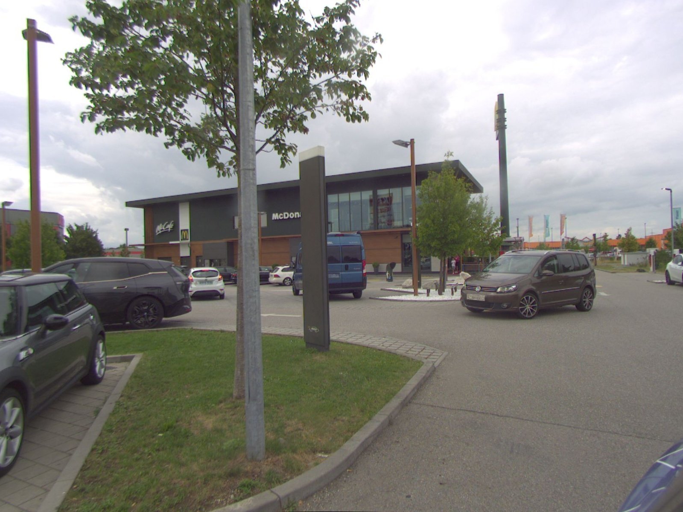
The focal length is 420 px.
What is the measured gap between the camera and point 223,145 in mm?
4464

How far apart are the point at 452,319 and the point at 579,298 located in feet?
13.1

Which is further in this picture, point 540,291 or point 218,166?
point 540,291

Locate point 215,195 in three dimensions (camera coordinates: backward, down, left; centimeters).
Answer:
(-4683, -649, 1403)

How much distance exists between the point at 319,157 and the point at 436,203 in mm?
9587

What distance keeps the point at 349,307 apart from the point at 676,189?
2951 cm

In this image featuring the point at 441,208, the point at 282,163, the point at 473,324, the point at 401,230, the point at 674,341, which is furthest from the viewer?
the point at 401,230

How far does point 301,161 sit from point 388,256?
109 ft

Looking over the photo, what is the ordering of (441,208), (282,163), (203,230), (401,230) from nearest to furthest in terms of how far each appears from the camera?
(282,163) < (441,208) < (401,230) < (203,230)

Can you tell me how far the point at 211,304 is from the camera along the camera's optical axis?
16.0m

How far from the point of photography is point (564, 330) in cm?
856

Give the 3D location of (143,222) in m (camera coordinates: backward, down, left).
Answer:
(-53.33, -4.06, 25.27)

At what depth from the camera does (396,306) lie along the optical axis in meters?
13.1

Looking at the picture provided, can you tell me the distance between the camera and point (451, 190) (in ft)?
51.1

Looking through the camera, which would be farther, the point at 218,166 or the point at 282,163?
the point at 282,163

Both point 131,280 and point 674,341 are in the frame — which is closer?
point 674,341

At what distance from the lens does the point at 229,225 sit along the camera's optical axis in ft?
156

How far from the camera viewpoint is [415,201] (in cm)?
1640

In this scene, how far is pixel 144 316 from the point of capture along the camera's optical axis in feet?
31.8

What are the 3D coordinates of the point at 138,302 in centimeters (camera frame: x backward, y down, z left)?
(-955, 101, 462)

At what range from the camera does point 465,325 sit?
9261 mm

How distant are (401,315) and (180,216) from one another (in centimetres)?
4538

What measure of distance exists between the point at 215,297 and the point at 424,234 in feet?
33.6
